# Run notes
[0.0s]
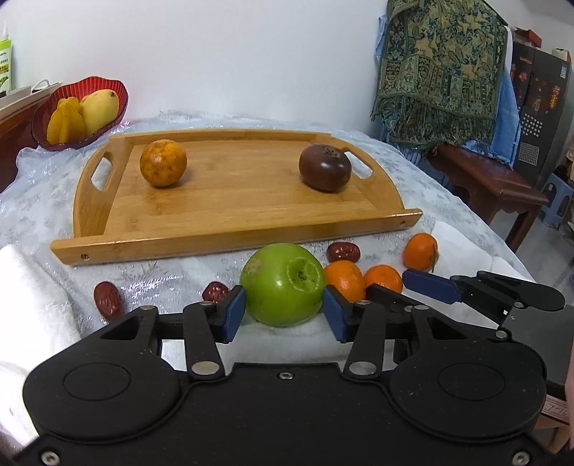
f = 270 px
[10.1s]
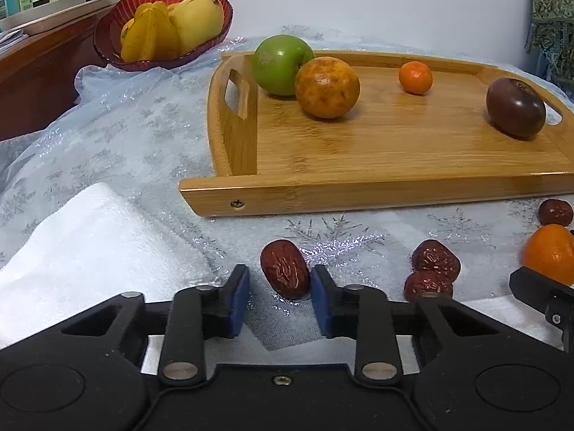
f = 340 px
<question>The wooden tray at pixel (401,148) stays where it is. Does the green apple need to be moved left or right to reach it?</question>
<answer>right</answer>
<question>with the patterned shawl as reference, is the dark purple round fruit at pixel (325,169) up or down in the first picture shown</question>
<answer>down</answer>
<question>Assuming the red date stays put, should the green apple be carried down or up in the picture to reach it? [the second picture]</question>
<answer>down</answer>
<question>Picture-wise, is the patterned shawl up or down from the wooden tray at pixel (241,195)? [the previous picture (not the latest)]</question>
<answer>up</answer>
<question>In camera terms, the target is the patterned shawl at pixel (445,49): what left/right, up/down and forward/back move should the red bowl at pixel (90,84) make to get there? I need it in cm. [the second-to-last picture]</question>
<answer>93.7 centimetres right; 25.0 centimetres up; 18.7 centimetres forward</answer>
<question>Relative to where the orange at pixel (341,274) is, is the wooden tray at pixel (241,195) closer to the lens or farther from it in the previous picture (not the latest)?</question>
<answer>farther</answer>
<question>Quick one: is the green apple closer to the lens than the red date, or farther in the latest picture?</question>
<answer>farther</answer>
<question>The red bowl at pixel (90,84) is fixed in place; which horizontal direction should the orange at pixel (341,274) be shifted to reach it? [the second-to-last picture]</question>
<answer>left</answer>
